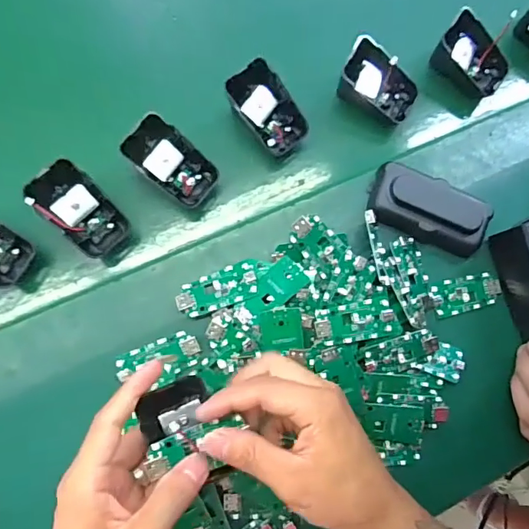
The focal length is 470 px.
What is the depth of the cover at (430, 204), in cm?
41.0
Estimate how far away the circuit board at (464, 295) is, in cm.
42.4
